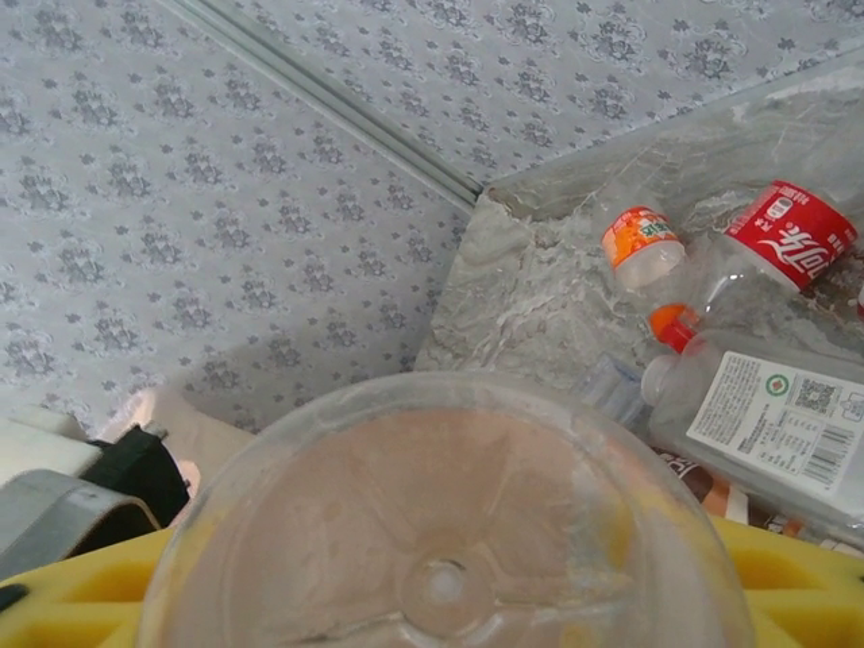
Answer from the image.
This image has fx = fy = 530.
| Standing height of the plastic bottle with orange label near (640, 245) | 6 centimetres. |
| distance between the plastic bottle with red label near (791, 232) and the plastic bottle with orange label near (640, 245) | 12 centimetres. |
